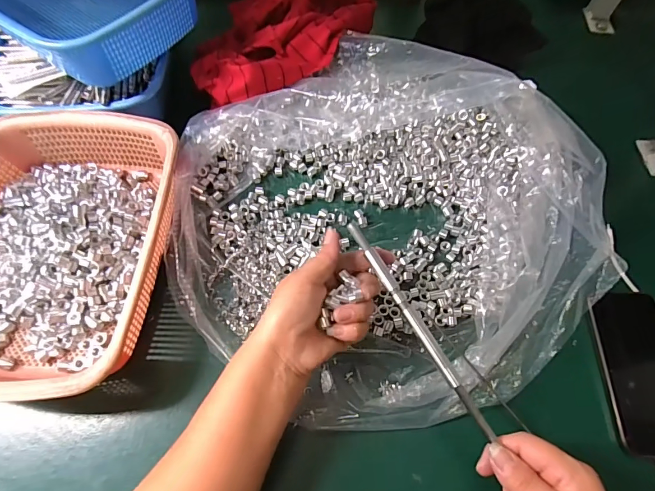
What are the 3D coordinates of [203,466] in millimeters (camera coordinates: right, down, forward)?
(-91, 163, 285)

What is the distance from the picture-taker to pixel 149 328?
40.1 centimetres

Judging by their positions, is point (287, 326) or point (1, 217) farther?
point (1, 217)

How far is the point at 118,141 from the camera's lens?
455 mm

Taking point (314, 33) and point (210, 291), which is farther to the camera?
point (314, 33)

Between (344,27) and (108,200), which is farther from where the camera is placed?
(344,27)

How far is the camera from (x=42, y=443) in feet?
1.178

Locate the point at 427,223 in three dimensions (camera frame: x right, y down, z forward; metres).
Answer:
(0.123, -0.026, 0.462)

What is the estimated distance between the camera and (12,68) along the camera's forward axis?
46.6 cm

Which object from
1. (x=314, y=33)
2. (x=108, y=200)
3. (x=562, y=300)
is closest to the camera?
(x=562, y=300)

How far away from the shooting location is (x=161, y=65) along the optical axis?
0.479 metres

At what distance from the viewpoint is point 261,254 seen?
432 mm

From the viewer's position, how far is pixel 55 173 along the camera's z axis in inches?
18.21

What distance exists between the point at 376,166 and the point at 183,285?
26.9cm

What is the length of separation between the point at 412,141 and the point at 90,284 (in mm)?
402

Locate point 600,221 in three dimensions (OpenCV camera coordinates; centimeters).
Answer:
(28.5, -2.5, 38.9)

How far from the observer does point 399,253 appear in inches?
17.29

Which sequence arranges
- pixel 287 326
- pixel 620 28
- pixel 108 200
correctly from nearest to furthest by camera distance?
pixel 287 326 < pixel 108 200 < pixel 620 28

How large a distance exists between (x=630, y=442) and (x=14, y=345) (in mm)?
596

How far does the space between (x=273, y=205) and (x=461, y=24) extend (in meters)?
0.400

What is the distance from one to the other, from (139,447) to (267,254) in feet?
0.716

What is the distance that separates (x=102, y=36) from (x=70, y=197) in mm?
169

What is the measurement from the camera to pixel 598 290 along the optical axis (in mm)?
383
